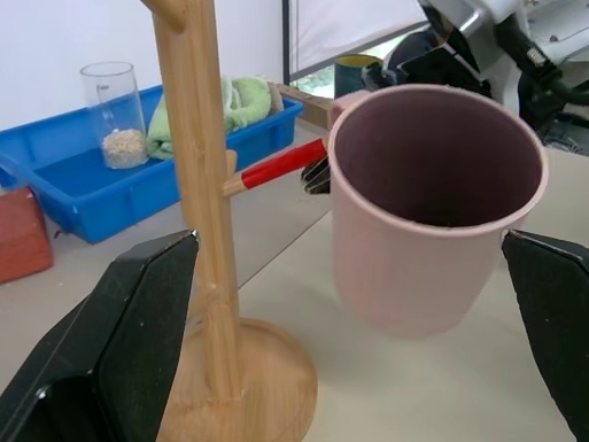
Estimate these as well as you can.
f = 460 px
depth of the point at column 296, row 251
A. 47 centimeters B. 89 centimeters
A.

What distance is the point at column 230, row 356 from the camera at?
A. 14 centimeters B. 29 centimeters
B.

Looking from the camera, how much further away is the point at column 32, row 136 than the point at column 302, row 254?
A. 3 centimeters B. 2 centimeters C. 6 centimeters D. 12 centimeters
D.

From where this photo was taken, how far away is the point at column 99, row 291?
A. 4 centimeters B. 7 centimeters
B.

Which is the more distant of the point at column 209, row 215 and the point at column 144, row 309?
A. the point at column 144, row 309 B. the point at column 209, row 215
B.

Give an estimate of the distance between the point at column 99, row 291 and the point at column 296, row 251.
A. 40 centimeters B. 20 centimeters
A.

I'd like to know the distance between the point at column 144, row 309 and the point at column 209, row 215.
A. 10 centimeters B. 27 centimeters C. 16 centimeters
C.

